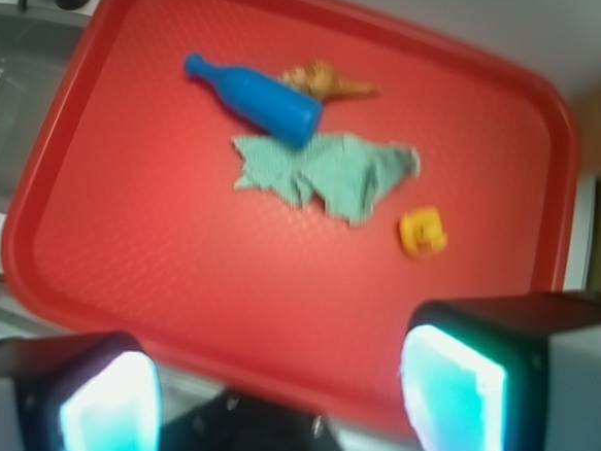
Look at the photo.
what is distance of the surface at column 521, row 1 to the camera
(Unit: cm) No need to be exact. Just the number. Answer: 24
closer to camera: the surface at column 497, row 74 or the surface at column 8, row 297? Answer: surface at column 8, row 297
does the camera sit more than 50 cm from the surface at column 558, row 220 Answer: nope
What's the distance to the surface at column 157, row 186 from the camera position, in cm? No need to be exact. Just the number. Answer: 25
